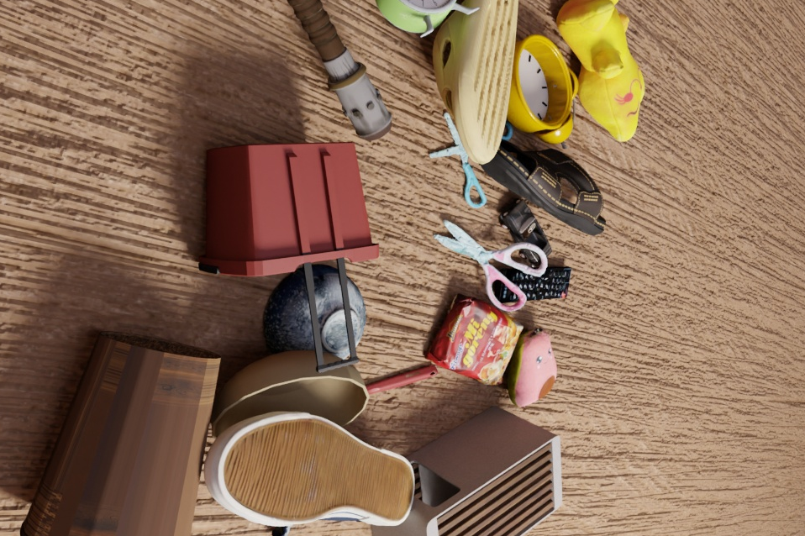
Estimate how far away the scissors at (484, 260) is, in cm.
96.7
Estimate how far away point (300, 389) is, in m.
0.741
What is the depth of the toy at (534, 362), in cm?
107.0
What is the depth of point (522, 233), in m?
0.988
